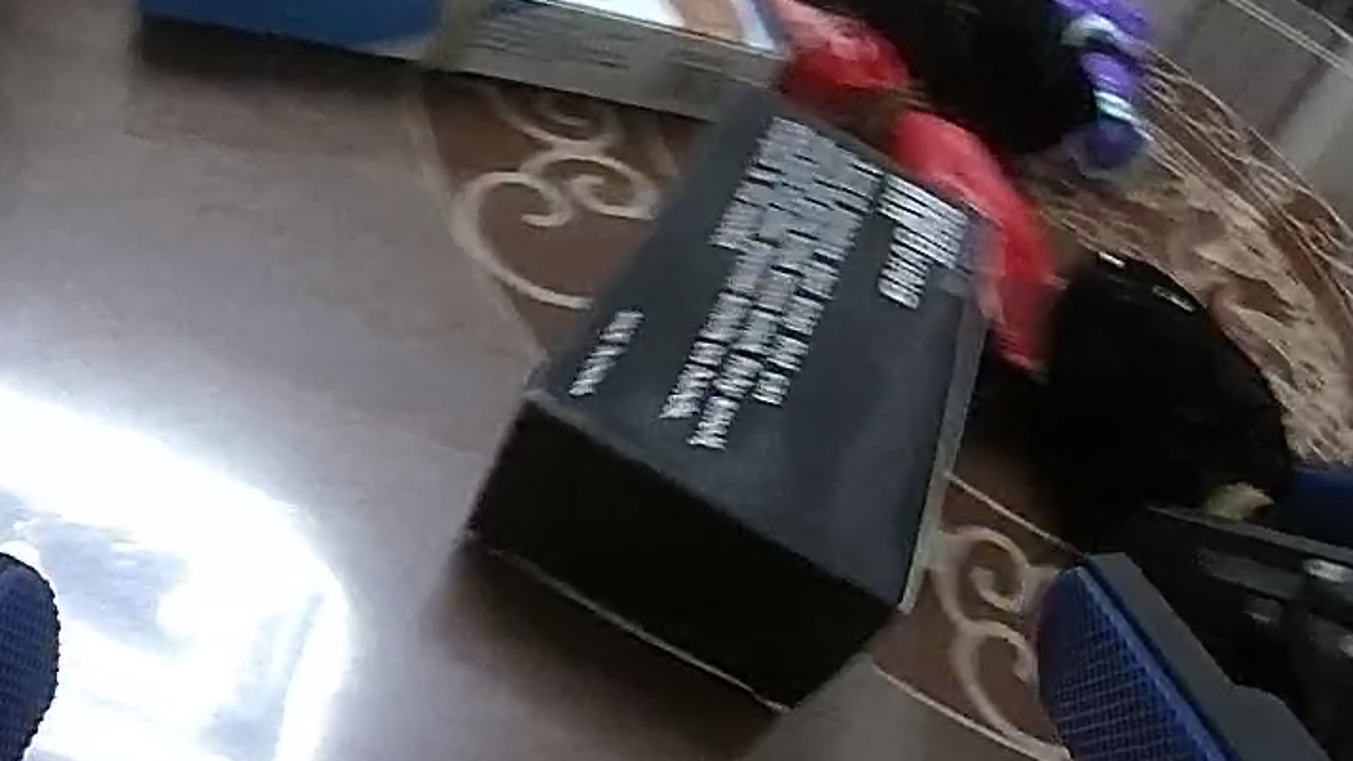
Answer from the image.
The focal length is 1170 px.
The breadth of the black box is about 5.5 cm.
